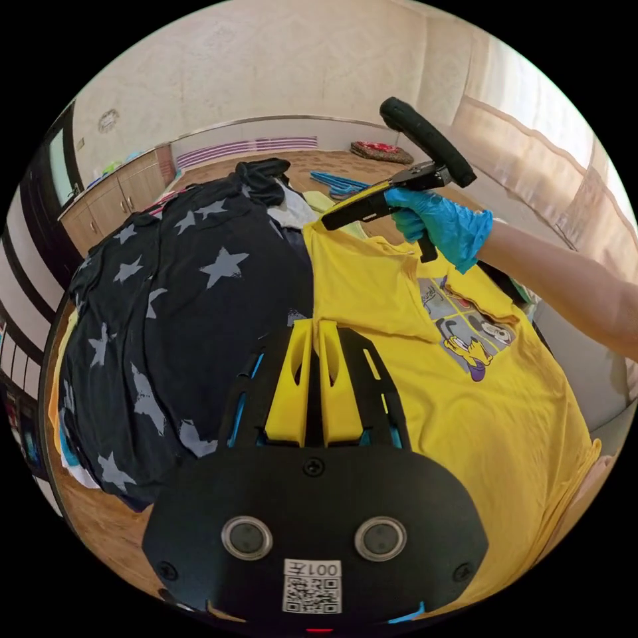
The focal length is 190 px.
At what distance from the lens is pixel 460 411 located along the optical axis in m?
0.168

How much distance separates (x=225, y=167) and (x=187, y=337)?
62.25 inches

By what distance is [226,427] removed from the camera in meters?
0.060

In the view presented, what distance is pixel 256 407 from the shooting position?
6.8 cm

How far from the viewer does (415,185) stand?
166mm

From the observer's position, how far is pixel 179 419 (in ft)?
0.491

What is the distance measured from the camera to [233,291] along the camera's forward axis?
0.776 feet

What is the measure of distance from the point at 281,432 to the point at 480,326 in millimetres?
361

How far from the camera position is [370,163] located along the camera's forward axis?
126.3 centimetres

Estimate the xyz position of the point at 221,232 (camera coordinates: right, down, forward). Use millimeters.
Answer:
(-184, -165, 291)

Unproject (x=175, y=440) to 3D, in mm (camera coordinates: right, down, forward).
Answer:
(-157, 127, 139)

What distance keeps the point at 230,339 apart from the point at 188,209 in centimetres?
36.2

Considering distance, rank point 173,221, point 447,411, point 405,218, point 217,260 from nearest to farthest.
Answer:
point 447,411 < point 405,218 < point 217,260 < point 173,221

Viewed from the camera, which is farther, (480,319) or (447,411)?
(480,319)

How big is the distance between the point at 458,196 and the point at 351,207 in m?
1.572

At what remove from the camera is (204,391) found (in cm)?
17.4

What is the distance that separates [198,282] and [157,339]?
0.352 ft

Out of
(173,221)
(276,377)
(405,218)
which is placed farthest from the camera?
(173,221)

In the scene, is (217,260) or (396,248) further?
(396,248)

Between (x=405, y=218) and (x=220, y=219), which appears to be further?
(x=220, y=219)

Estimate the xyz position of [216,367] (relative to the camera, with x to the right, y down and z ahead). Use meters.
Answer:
(-0.120, 0.051, 0.189)

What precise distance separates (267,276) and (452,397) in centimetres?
28.7

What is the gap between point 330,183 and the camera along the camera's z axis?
0.693 metres
